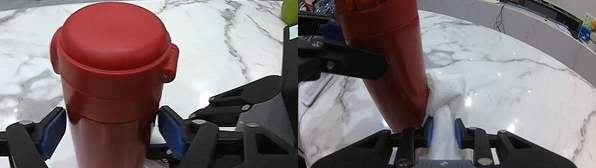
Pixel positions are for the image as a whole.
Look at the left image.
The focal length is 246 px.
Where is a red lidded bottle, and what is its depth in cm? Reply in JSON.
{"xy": [112, 83], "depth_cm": 9.8}
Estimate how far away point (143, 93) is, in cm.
10.5
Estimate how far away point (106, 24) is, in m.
0.11
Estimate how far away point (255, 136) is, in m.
0.08
